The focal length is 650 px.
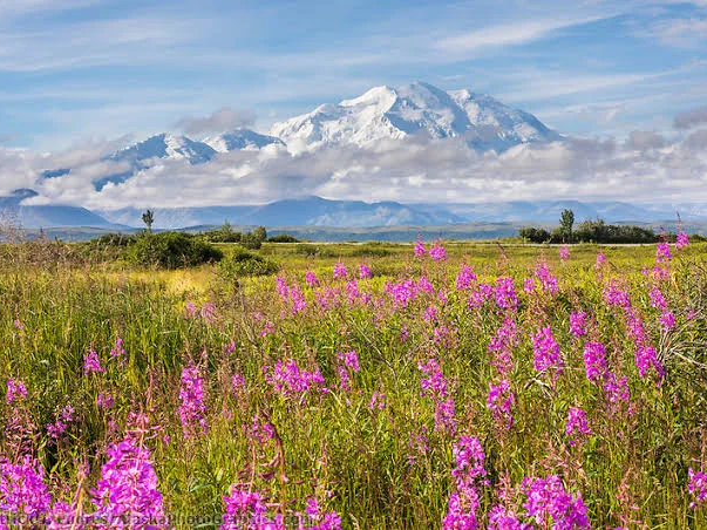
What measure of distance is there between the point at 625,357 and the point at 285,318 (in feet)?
15.6

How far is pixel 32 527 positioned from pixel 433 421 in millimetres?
3296

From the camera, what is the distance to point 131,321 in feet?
28.4

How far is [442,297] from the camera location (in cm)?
845

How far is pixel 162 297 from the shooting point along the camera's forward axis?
34.1ft

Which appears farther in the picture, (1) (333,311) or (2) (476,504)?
(1) (333,311)

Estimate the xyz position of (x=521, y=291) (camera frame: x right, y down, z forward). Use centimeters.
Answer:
(300, 47, 1160)

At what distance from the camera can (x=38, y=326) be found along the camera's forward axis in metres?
8.16

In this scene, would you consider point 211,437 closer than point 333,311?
Yes

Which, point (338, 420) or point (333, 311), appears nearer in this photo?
point (338, 420)

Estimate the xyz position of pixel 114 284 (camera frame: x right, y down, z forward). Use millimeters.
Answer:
(-4211, 341, 11441)

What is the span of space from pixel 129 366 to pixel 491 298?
16.3ft

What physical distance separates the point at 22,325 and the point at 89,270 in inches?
134

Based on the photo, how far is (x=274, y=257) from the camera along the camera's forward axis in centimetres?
3202

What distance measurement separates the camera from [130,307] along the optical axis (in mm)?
9053

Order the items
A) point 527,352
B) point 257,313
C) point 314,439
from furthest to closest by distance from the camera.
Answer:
point 257,313 > point 527,352 > point 314,439

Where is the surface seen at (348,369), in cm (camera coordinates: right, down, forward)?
(-5, 118, 727)

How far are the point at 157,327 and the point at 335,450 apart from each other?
471 centimetres

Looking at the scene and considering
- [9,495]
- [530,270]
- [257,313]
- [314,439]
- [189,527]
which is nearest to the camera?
[9,495]

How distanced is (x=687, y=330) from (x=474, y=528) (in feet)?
18.6

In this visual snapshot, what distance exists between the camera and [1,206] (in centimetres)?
1249

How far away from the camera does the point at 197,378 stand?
206 inches

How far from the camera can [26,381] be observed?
6.85 metres
